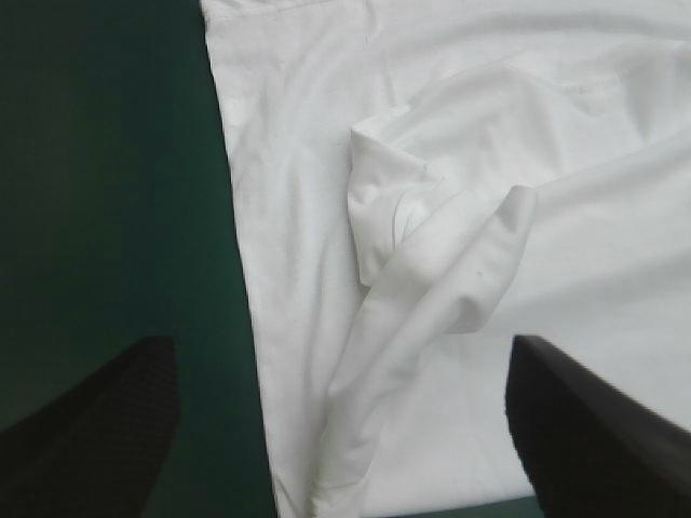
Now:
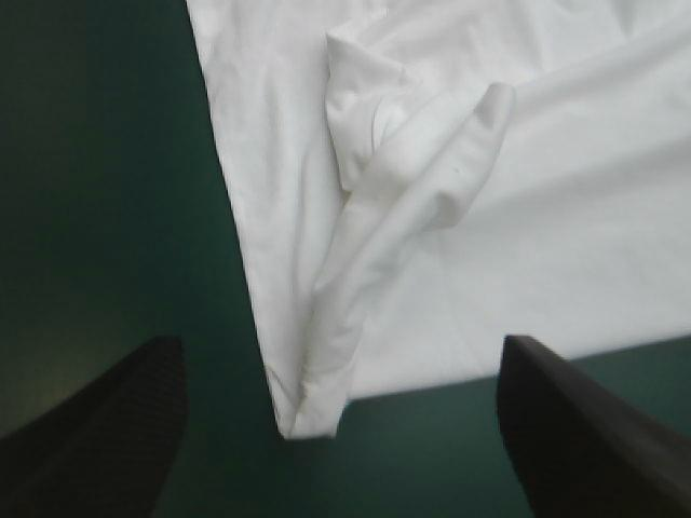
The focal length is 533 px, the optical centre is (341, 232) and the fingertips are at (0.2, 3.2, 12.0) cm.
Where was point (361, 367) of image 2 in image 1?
[375, 483]
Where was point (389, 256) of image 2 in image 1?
[408, 362]
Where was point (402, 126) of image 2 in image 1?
[423, 223]
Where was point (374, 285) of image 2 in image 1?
[392, 392]
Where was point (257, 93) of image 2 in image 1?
[280, 182]
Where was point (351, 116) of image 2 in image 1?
[372, 210]
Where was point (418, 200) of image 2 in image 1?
[440, 303]
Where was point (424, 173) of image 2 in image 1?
[447, 274]
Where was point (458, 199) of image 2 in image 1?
[481, 303]
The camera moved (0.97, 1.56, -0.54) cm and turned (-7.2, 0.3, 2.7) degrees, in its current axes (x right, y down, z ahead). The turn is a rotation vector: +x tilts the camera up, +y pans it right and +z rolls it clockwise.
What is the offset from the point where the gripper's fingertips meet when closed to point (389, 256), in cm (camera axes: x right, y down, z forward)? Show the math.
Match in image 1: (408, 362)
Lens distortion: small
Corrected for the turn = (408, 362) rotated by (7.2, -0.3, -2.7) degrees = (408, 290)
Shift in y = 290 - 256 = 34 px
Pixels from centre = 290 - 232 = 58 px
Depth = (focal length · move down - pixels from centre · move ahead) / shift = (533 · 1.56 - 58 · (-0.54)) / 34 = (831.48 - (-31.32)) / 34 = 862.8 / 34 = 25.4 cm
Right of the camera = (x - centre x) · depth / focal length = (389 - 341) · 25.4 / 533 = 2.3 cm
Down from the camera = (y - centre y) · depth / focal length = (256 - 232) · 25.4 / 533 = 1.1 cm
Offset = (right, down, depth) - fingertips = (2.3, 1.1, 25.4) - (0.2, 3.2, 12.0) = (2.1, -2.1, 13.4) cm
If I closed now, would that point be between the fingertips? no
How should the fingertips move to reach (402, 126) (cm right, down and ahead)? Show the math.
Match in image 1: (423, 223)
Lens distortion: small
Corrected for the turn = (423, 223) rotated by (7.2, -0.3, -2.7) degrees = (419, 152)
Shift in y = 152 - 126 = 26 px
Pixels from centre = 152 - 232 = -80 px
Depth = (focal length · move down - pixels from centre · move ahead) / shift = (533 · 1.56 - (-80) · (-0.54)) / 26 = (831.48 - 43.2) / 26 = 788.28 / 26 = 30.3 cm
Right of the camera = (x - centre x) · depth / focal length = (402 - 341) · 30.3 / 533 = 3.5 cm
Down from the camera = (y - centre y) · depth / focal length = (126 - 232) · 30.3 / 533 = -6.0 cm
Offset = (right, down, depth) - fingertips = (3.5, -6.0, 30.3) - (0.2, 3.2, 12.0) = (3.3, -9.2, 18.3) cm
If I closed now, would that point be between the fingertips? no
